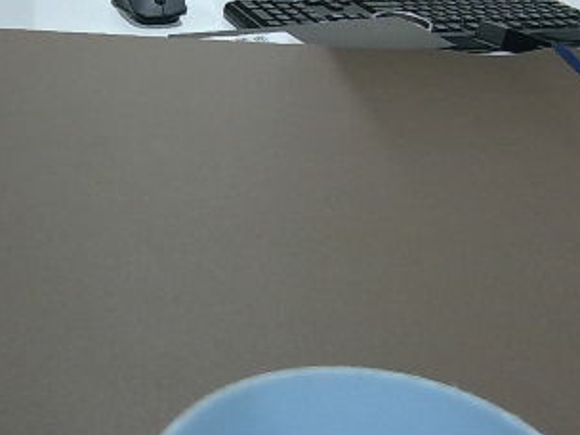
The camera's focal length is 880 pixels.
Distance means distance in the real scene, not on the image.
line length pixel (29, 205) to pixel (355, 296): 0.142 meters
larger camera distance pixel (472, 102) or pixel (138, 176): pixel (472, 102)
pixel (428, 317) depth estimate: 0.339 meters
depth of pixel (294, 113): 0.490 meters
